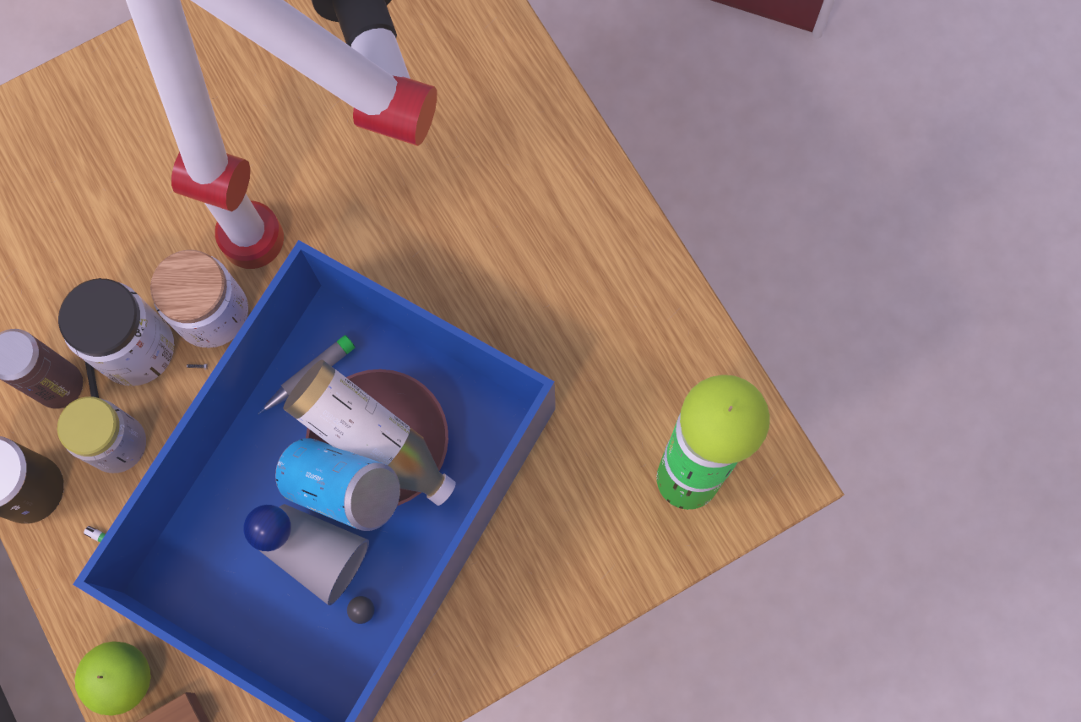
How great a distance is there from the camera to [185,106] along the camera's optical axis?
116.5 centimetres

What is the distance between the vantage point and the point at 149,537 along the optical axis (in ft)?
4.482

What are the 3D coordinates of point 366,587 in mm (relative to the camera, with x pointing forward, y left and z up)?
(1373, 180, -235)

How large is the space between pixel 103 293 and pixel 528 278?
1.460 ft

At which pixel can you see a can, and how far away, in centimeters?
[38,369], 132.1 centimeters

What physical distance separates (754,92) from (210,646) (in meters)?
1.332

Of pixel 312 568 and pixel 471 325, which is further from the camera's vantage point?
pixel 471 325

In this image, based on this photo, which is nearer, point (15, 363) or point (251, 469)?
point (15, 363)

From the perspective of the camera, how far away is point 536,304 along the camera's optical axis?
4.764 feet

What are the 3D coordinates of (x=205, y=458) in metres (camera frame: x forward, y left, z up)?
(1.400, 0.354, -0.103)

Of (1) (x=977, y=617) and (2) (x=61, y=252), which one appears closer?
(2) (x=61, y=252)

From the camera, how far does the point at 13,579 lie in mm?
2033

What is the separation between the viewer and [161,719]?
131.1 cm

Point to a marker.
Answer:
(328, 355)

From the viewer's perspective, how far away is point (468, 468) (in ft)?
4.604

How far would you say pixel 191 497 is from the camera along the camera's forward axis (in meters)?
1.401

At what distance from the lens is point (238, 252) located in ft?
4.715

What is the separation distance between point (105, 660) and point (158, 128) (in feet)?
1.964

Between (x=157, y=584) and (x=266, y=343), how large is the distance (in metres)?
0.274
